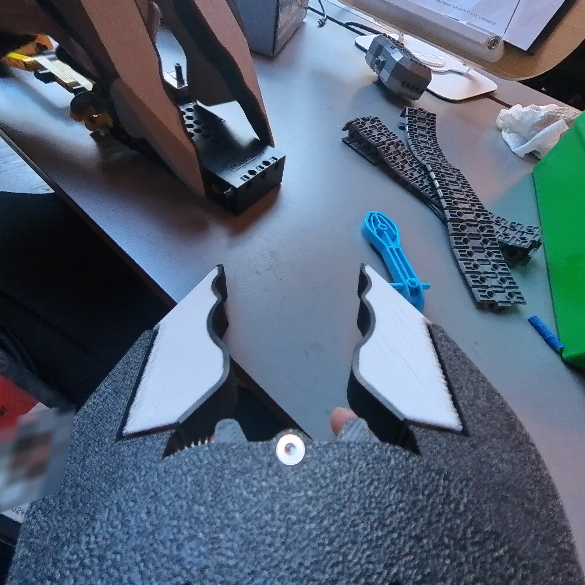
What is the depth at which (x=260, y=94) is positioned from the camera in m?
0.173

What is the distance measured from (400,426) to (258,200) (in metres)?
0.175

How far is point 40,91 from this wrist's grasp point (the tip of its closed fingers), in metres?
0.278

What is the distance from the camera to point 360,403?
0.072 m

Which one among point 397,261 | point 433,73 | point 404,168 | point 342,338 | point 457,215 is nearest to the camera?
point 342,338

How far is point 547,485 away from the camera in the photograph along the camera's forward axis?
0.054 m

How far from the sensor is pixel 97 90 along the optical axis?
16.0 centimetres

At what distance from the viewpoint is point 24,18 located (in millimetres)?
134

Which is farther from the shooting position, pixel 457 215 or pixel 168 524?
pixel 457 215

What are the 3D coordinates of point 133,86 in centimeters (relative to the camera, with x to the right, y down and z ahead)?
(-7.9, -10.2, 12.2)

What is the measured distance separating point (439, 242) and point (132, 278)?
0.965ft

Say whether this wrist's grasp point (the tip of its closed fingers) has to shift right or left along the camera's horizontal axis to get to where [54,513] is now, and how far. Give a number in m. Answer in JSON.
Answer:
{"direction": "left", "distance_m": 0.044}

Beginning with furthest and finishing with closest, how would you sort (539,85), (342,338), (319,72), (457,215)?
(539,85) → (319,72) → (457,215) → (342,338)

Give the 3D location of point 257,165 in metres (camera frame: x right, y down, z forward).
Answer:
(-0.026, -0.091, 0.177)

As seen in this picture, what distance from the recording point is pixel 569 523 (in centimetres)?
11.2

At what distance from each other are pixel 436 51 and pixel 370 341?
0.637 meters

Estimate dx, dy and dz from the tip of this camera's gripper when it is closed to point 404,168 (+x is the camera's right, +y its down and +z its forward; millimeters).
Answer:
(108, -105, 82)

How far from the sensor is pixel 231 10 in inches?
6.02

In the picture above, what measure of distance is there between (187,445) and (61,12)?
0.177m

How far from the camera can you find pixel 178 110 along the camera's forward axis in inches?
5.37

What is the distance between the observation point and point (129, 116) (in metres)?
0.132

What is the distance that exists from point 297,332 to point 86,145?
218mm

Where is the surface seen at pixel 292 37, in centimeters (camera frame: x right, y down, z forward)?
(0.0, -41.1, 39.6)

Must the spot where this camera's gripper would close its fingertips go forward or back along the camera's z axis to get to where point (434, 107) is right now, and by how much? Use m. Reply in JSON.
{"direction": "forward", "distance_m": 0.198}

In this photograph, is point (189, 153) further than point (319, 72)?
No

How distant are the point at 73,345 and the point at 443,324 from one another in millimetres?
285

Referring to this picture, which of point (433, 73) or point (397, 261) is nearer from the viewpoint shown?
point (397, 261)
